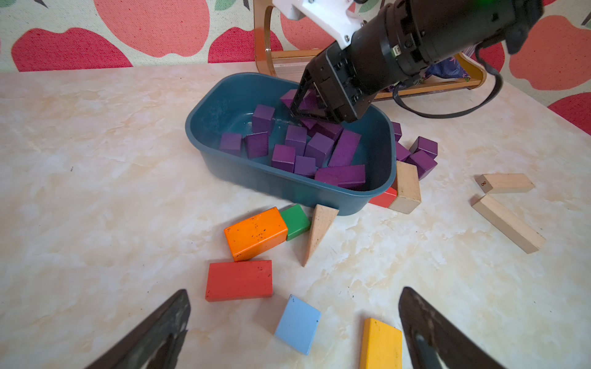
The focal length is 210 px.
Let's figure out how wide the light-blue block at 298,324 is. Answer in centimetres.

2.9

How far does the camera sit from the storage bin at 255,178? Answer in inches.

9.4

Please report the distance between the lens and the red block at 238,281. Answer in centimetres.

19.2

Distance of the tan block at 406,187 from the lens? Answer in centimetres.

26.1

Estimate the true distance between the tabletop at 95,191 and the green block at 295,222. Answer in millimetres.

239

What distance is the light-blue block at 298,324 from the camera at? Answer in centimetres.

16.6

